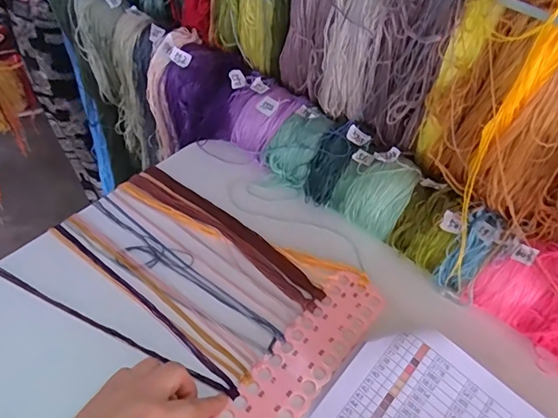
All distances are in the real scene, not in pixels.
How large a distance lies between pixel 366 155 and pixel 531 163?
15.9cm

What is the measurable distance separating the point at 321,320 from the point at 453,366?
122mm

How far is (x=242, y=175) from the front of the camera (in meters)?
0.556

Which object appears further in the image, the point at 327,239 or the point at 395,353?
the point at 327,239

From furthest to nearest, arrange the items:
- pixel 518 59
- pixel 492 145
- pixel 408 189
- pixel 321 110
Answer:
pixel 321 110, pixel 408 189, pixel 492 145, pixel 518 59

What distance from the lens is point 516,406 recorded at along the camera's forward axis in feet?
1.287

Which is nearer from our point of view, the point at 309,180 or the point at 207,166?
the point at 309,180

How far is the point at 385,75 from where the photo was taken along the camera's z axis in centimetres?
46.3

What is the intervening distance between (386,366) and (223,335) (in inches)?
5.84

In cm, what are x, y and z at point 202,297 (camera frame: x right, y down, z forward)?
(-7.4, 8.6, 44.4)

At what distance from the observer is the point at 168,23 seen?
0.648m

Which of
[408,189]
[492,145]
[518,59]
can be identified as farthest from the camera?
[408,189]

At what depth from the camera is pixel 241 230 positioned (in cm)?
50.1

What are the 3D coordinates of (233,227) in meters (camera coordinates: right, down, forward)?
(-0.050, 0.020, 0.502)

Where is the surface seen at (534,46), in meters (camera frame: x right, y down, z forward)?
(0.198, -0.126, 0.353)

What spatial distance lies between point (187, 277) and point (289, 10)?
11.89 inches

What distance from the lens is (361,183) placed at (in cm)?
48.8

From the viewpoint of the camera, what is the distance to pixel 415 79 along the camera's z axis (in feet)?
1.430

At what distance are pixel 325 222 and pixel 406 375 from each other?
0.189 m

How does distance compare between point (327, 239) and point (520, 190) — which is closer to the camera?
point (520, 190)

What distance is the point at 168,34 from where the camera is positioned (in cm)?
59.4

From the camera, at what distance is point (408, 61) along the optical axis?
17.11 inches

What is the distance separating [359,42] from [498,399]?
352 mm
